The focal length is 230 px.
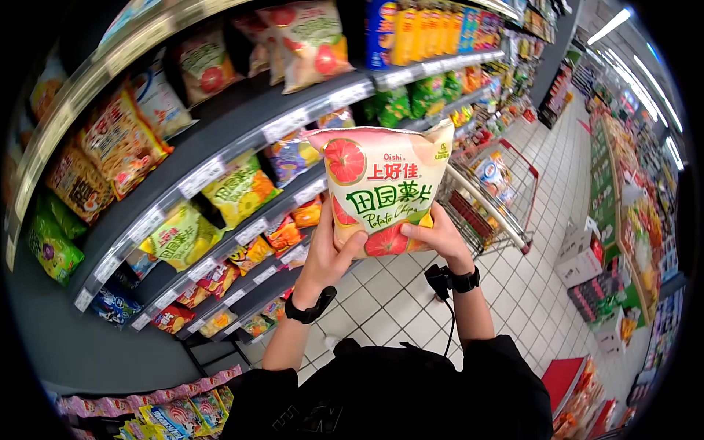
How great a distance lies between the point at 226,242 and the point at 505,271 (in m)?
1.97

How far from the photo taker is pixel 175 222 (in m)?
0.35

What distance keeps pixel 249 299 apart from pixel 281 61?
93.2 cm

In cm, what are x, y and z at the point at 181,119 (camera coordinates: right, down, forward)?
(-36.8, -22.0, 36.6)

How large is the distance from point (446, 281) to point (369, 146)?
0.893 feet

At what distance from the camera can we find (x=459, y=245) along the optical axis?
0.32 meters

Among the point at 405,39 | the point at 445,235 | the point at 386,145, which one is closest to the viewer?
the point at 386,145

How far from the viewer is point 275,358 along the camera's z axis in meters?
0.34

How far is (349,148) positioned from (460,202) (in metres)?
0.96

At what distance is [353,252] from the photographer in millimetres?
303

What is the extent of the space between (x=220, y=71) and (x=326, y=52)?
0.28 metres

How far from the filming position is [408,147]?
235 millimetres

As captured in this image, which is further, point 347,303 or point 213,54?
point 347,303

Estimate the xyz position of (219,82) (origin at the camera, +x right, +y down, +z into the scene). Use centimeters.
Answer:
(-32.5, -34.7, 42.8)

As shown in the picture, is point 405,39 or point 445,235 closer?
point 445,235

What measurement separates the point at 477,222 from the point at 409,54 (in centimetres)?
84.6

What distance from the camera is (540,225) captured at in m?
1.78

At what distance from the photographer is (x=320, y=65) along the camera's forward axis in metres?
0.38

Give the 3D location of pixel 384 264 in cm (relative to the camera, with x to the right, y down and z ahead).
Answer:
(26.5, 32.6, 159.9)

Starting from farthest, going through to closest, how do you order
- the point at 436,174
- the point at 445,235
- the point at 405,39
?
1. the point at 405,39
2. the point at 445,235
3. the point at 436,174

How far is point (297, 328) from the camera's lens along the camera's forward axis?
1.131ft

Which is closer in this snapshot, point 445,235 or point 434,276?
point 445,235

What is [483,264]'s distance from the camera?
5.120 ft
